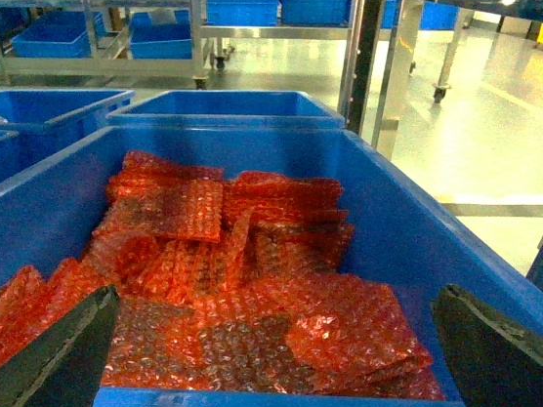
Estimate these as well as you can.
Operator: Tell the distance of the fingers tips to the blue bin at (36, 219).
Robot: 309mm
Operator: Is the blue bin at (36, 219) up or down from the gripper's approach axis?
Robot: down
